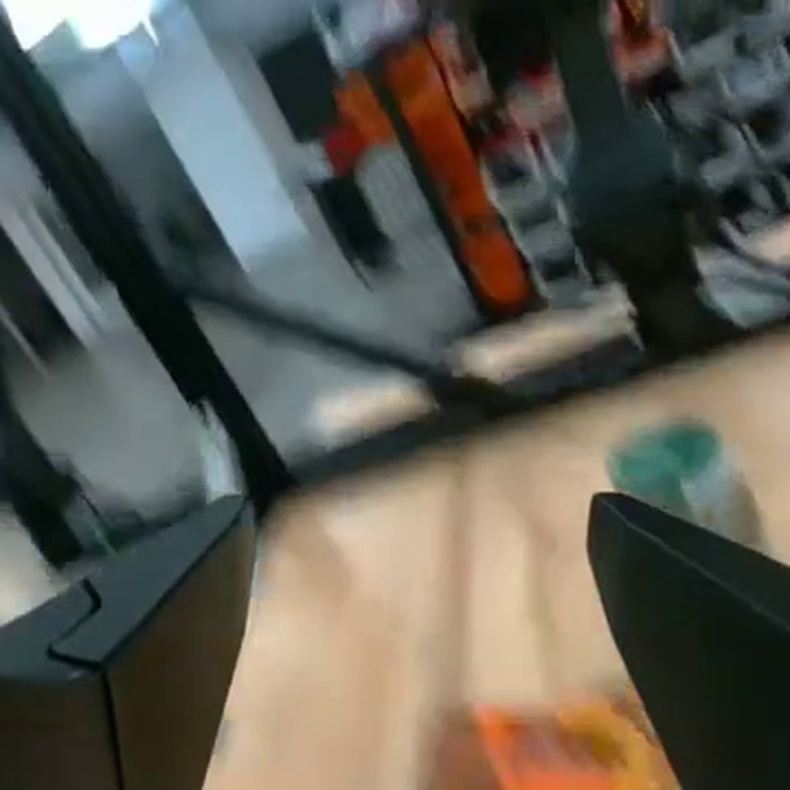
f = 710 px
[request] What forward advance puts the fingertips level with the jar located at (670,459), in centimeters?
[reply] 15.1 centimeters
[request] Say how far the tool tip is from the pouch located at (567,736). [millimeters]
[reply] 233 millimeters
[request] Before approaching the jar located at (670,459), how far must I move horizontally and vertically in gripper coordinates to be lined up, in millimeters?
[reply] 112 millimeters right, 62 millimeters down
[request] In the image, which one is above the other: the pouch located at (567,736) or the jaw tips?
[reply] the jaw tips
